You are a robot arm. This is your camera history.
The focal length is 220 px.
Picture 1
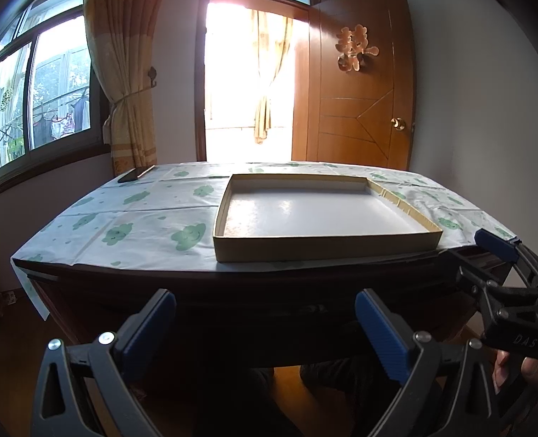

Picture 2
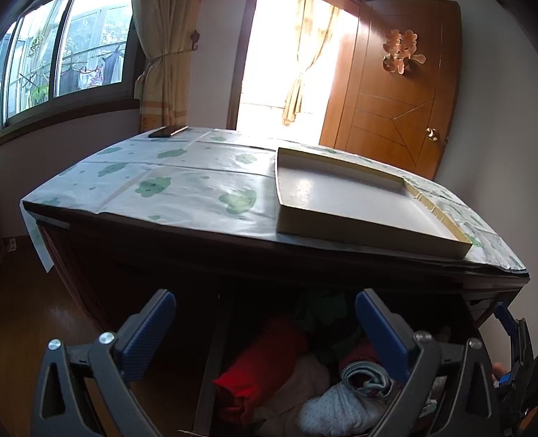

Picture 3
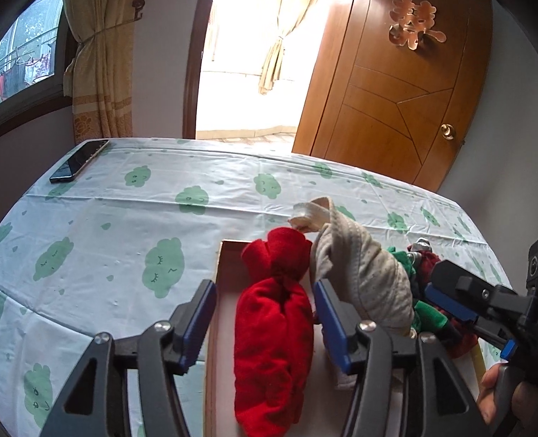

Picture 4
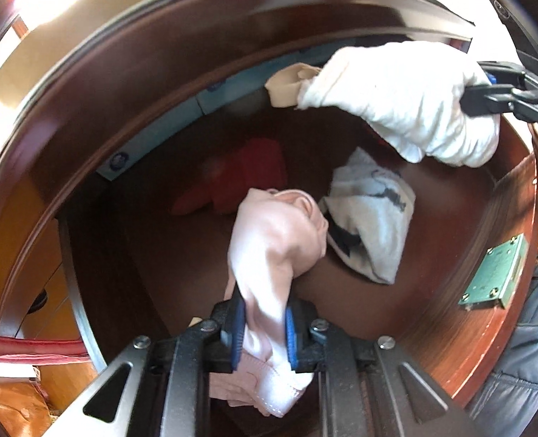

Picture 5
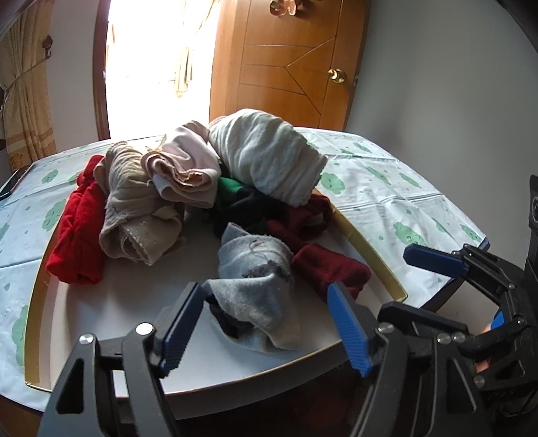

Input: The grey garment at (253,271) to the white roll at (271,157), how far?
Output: 0.096 m.
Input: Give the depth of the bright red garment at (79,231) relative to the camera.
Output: 0.131 m.
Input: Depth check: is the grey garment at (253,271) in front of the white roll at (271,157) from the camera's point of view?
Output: Yep.
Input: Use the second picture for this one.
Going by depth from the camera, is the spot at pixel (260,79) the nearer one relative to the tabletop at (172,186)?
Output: Nope.
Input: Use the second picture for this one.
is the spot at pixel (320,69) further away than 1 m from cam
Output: Yep.
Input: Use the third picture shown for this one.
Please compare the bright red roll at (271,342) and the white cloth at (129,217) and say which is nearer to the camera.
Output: The bright red roll.
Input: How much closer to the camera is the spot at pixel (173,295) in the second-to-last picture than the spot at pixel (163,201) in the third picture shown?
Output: 0.117 m.
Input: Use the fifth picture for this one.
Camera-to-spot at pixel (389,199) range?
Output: 0.343 m.
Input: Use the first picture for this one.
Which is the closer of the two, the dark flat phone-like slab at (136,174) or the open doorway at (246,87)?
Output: The dark flat phone-like slab.
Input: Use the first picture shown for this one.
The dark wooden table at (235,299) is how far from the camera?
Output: 0.218 m.
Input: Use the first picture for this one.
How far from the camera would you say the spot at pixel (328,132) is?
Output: 1.384 m.
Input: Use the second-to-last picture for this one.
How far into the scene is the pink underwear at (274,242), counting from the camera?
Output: 0.096 m.
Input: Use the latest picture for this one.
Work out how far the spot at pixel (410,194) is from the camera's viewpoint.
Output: 0.392 m.
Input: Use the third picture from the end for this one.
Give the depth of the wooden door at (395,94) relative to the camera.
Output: 0.857 m.
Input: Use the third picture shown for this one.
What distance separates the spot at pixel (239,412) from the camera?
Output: 0.087 m.
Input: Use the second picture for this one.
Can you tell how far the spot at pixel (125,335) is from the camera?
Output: 0.070 m.
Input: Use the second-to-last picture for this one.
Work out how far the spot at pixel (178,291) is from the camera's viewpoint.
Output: 0.150 m.
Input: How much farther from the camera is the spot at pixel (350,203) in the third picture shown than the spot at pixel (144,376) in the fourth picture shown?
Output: 0.304 m.
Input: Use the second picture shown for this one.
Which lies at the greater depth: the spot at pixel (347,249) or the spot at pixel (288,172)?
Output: The spot at pixel (288,172).
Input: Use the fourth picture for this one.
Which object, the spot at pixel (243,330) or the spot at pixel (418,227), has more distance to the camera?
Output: The spot at pixel (418,227).
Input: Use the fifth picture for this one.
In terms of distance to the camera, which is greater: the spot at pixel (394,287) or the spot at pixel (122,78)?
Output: The spot at pixel (122,78).
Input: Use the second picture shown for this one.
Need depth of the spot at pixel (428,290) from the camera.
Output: 0.233 m.
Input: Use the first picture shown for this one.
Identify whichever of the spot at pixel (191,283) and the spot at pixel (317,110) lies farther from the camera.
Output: The spot at pixel (317,110).
